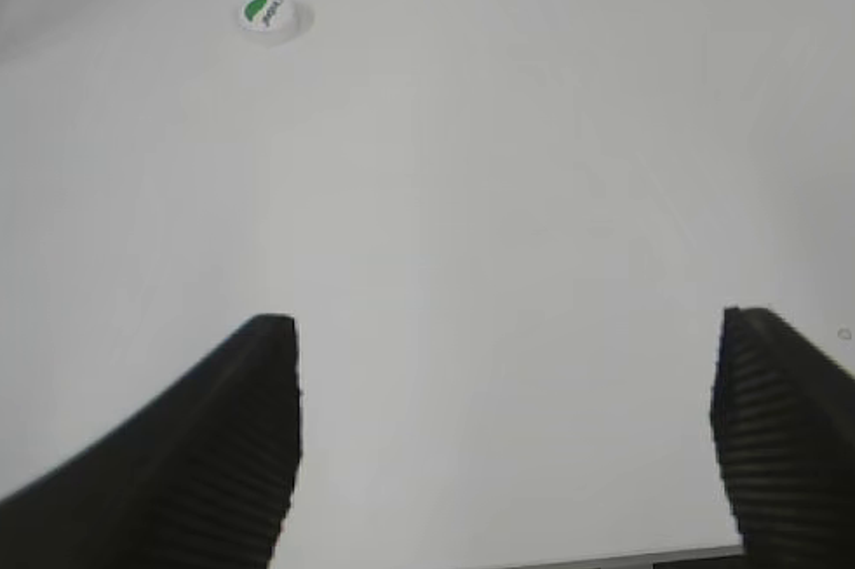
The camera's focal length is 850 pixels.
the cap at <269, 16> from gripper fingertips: 36.1 cm.
